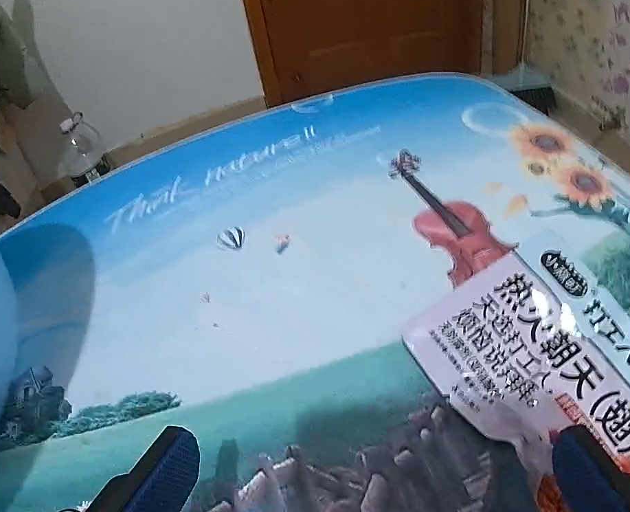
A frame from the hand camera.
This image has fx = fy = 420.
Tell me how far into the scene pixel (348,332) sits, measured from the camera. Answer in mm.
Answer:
around 162mm
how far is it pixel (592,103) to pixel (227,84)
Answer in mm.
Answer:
around 1287mm
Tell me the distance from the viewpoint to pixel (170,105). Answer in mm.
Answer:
around 1470mm
